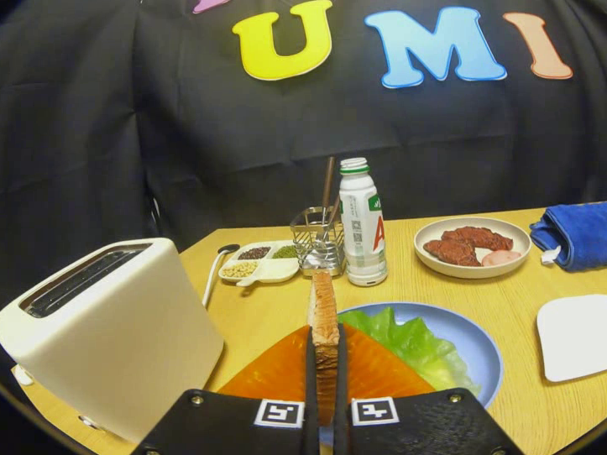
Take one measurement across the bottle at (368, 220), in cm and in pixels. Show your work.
Physical span ≈ 5.5 cm
Edges: (342, 223), (383, 219)
Apparent span = √((383 - 342)² + (223 - 219)²) = 41 px
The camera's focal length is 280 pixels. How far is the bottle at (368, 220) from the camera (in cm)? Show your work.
Distance = focal length · physical span / apparent span = 280 · 5.5 / 41 = 37.6 cm
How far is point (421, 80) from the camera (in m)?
0.602
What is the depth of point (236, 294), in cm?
41.9
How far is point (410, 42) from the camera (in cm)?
57.0
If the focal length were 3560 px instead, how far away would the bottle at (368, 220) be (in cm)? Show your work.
Distance = focal length · physical span / apparent span = 3560 · 5.5 / 41 = 477.6 cm
